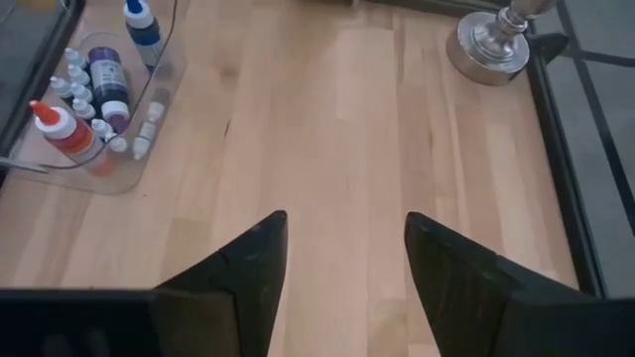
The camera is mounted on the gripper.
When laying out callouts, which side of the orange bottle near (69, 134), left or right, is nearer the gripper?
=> right
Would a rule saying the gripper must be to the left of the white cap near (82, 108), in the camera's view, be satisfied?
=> no
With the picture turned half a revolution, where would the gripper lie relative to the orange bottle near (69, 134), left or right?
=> left
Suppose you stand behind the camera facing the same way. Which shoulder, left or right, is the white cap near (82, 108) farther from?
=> right
